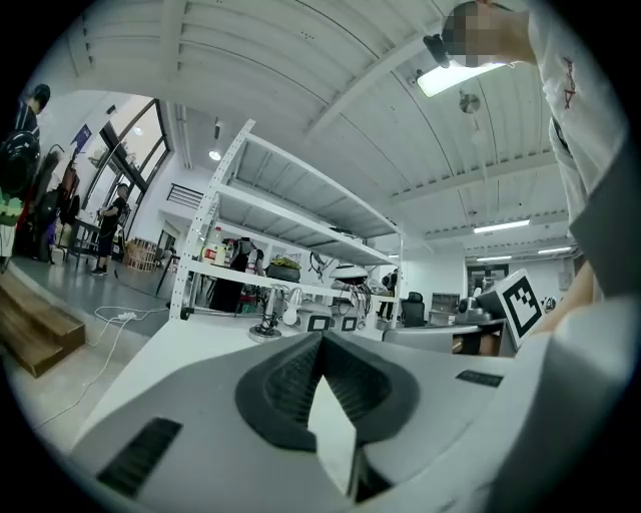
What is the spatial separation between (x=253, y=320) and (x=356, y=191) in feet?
7.461

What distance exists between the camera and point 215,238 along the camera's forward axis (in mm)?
755

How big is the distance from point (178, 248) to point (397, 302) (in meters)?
7.208

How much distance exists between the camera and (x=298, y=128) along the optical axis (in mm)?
1604

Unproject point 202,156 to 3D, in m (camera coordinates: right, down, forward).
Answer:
(-4.355, -3.674, 4.219)

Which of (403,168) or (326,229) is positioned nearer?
(326,229)

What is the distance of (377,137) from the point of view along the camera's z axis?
1.574m

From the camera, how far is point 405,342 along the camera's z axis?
132 millimetres

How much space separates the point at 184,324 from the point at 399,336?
2.517ft

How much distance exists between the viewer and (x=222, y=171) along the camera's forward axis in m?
0.669

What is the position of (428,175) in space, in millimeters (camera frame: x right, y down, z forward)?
(1732, -1264, 1946)

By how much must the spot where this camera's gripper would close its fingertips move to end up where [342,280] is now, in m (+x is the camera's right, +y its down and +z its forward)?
(0.185, 0.162, 1.164)

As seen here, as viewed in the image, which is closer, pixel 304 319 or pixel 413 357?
pixel 413 357

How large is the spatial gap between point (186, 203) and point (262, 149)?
618.7 cm

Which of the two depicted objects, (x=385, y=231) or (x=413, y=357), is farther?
(x=385, y=231)

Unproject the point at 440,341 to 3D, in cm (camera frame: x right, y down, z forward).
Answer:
(11.7, 8.4, 11.2)

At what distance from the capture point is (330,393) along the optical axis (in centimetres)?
30.9

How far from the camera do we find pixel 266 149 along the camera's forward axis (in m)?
0.846

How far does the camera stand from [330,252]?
1.690 m

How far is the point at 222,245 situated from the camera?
0.882m

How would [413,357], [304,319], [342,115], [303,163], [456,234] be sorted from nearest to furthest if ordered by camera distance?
[413,357]
[303,163]
[304,319]
[342,115]
[456,234]

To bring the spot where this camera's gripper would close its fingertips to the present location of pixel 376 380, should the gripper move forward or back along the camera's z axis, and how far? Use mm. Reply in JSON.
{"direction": "back", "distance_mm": 59}

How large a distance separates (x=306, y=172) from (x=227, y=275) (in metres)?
0.911

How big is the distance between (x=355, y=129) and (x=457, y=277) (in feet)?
16.386

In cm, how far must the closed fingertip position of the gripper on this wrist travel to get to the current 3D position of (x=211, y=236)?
89.2

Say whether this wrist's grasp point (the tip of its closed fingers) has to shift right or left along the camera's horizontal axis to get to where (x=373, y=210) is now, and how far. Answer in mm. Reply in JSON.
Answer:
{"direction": "right", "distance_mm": 521}

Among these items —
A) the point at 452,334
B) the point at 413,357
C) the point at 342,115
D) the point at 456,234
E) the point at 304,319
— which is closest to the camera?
the point at 413,357
